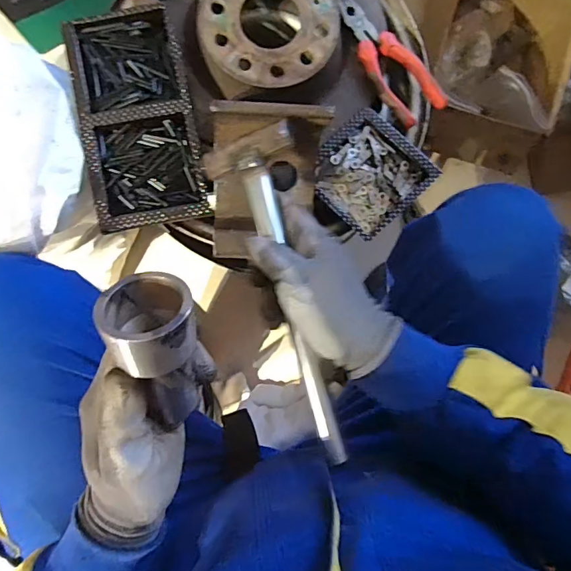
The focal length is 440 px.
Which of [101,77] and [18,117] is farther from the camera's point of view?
[101,77]

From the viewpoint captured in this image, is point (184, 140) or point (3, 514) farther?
point (184, 140)

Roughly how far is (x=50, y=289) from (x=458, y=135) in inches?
26.63

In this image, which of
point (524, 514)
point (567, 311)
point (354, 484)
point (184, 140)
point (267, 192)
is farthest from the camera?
point (567, 311)

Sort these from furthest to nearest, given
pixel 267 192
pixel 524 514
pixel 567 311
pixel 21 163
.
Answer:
pixel 567 311, pixel 21 163, pixel 267 192, pixel 524 514

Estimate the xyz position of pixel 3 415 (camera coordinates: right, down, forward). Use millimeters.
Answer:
(-247, 111, 400)

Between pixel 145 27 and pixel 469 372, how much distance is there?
452 mm

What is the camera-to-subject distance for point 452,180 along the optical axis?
86.5 centimetres

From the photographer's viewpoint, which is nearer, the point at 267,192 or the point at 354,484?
the point at 354,484

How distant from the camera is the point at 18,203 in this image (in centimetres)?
40.0

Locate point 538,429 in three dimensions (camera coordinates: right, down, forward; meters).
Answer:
(0.168, 0.094, 0.296)

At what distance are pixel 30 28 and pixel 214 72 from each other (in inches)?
17.44

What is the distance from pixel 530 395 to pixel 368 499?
0.13 meters

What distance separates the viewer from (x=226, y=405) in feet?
2.69

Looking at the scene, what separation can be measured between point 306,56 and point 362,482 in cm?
40.6

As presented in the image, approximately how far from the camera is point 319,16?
446 mm

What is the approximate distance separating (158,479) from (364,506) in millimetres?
136

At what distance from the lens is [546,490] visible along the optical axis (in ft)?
0.92

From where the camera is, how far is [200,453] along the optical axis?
445mm

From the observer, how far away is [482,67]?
77.7 cm

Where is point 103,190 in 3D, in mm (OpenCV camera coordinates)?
(-186, -99, 447)

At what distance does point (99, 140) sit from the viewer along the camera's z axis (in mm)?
445

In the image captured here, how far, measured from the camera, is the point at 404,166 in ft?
1.59
